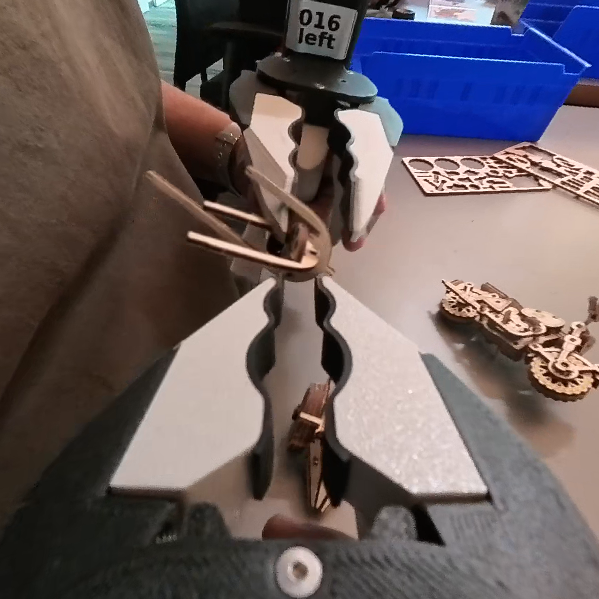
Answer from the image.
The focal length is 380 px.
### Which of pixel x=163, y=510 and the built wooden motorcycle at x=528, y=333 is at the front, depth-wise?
Pixel x=163, y=510

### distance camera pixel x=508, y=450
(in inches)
2.7 inches

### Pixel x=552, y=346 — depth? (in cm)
26.6 centimetres

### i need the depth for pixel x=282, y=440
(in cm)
23.5 centimetres

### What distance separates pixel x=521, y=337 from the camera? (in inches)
10.2 inches

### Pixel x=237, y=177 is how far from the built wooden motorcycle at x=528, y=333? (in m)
0.248 metres

